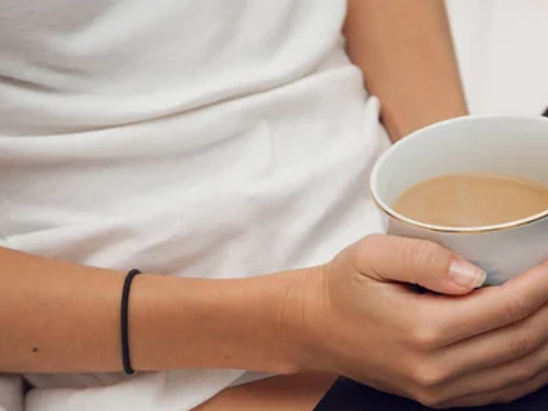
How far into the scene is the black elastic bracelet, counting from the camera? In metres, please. 0.912 m.
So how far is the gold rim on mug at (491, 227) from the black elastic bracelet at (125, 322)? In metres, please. 0.216 m.
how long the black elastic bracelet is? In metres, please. 0.049 m.
